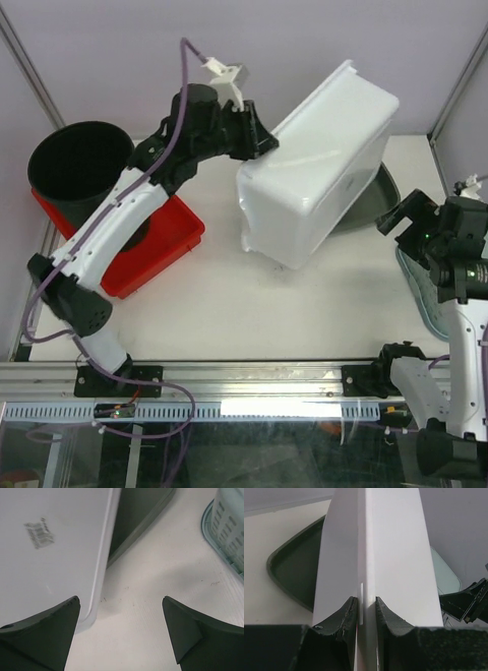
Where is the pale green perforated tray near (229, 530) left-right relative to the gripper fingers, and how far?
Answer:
I'd say 140 mm right.
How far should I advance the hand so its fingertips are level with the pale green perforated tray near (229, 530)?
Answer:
91 mm along the approach axis.
